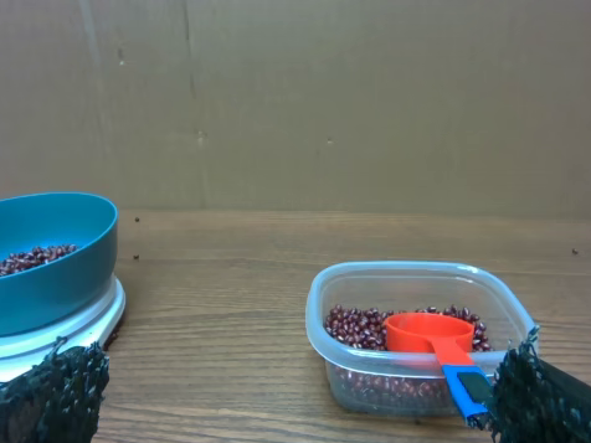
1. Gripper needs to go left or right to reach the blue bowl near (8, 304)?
left
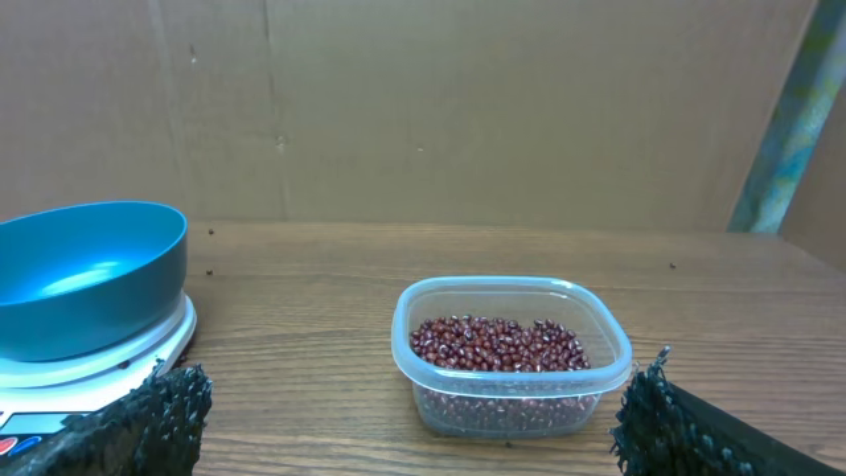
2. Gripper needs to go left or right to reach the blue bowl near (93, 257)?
left
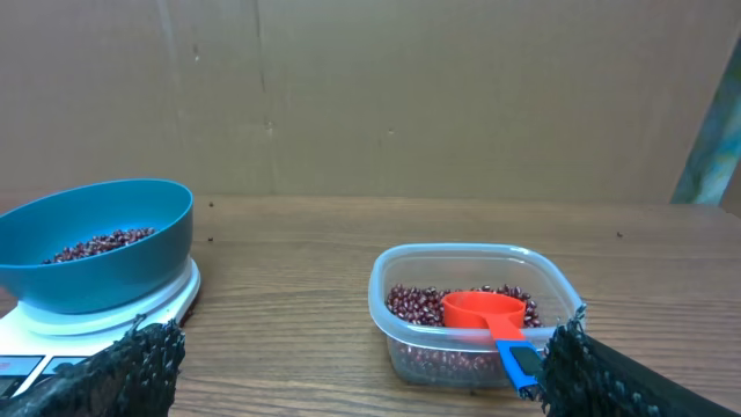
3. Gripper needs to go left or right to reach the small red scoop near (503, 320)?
right
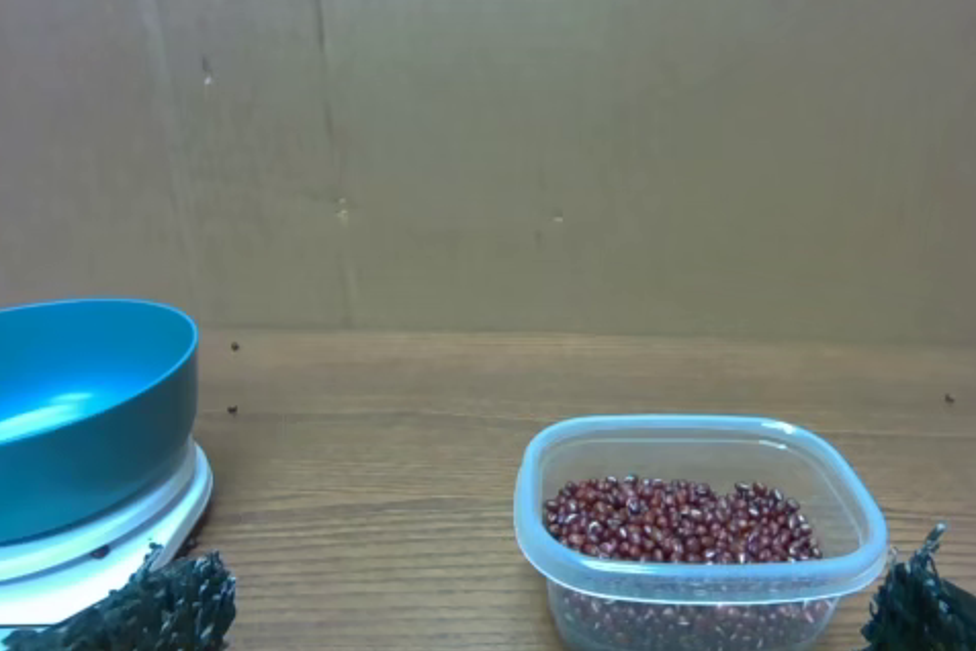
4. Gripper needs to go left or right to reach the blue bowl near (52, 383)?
left
